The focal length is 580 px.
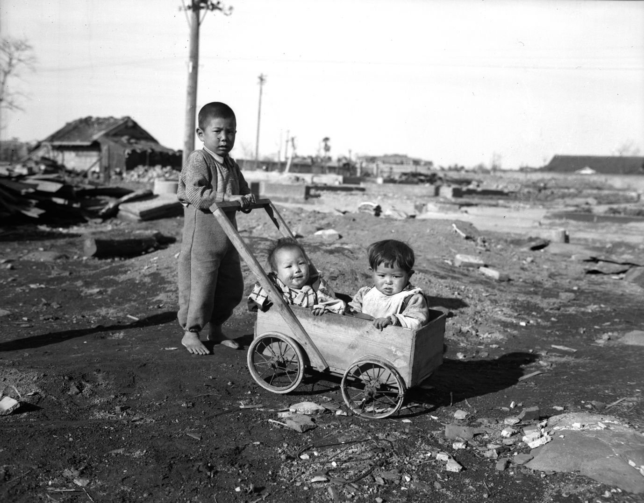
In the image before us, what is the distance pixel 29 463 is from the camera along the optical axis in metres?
2.98

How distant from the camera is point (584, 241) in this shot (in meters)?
14.1

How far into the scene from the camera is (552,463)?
315cm

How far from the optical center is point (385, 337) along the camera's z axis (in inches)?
146

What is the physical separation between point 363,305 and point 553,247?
990 centimetres

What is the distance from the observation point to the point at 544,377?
504 centimetres

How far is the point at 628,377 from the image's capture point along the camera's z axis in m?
4.97

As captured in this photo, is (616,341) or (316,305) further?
(616,341)

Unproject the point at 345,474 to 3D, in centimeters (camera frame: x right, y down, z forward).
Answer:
(13, 119, 306)

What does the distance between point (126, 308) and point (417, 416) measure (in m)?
4.24

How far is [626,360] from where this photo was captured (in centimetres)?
555

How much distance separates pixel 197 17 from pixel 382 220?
8.61 m

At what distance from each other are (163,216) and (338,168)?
96.6 ft

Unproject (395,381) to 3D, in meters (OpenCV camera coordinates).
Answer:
(0.48, 0.85, 3.75)

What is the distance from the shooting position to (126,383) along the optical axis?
13.8 ft

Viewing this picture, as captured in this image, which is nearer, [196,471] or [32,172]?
[196,471]

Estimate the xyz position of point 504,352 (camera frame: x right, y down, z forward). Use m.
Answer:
(1.87, 1.03, 5.90)

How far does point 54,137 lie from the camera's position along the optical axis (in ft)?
120

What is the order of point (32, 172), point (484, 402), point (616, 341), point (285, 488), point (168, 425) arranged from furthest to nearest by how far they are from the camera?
point (32, 172)
point (616, 341)
point (484, 402)
point (168, 425)
point (285, 488)

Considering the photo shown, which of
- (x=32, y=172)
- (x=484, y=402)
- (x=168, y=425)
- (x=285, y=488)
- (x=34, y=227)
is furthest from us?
(x=32, y=172)

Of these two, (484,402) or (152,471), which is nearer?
(152,471)

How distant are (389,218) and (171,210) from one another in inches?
215

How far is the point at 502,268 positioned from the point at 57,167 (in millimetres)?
20839
